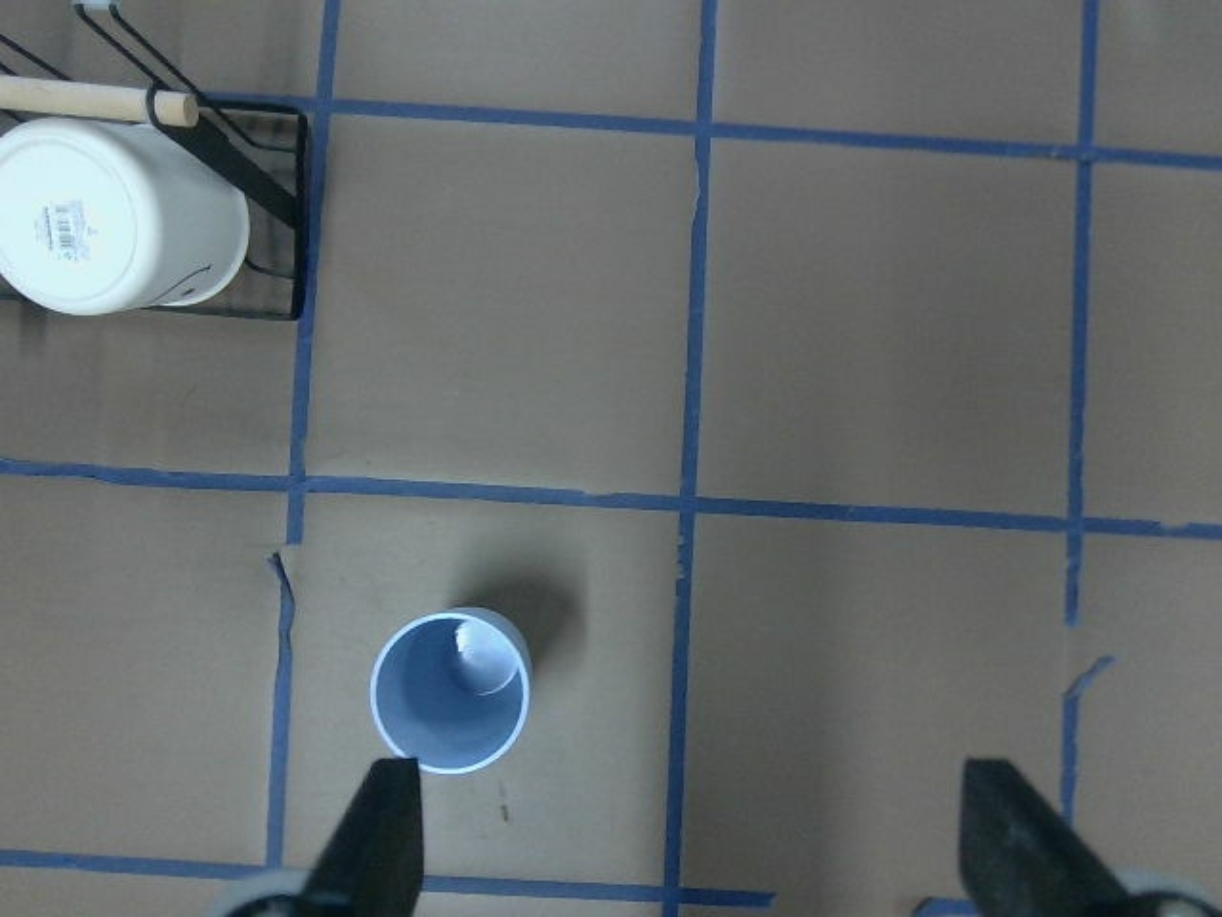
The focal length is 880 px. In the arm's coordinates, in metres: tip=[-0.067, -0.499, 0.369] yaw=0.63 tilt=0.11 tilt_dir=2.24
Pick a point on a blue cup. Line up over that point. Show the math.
Blue cup: at (451, 694)
Going straight down, the gripper lands at: (640, 560)
Error right in the picture ≈ -0.111 m
Error up in the picture ≈ -0.075 m
Picture right, in the arm's axes = (cos(yaw), sin(yaw)) = (cos(0.63), sin(0.63)) = (0.808, 0.589)
Picture up, in the arm's axes = (-sin(yaw), cos(yaw)) = (-0.589, 0.808)
Move = error right × picture right + error up × picture up = -0.111 × (0.808, 0.589) + (-0.075) × (-0.589, 0.808) = (-0.046, -0.126) m
New position = tip + move = (-0.067, -0.499) + (-0.046, -0.126) = (-0.113, -0.625) m
Length of the move = √((-0.046)² + (-0.126)²) = 0.134 m
Already lined up (within 0.02 m)? 0.134 ≥ 0.02, so no
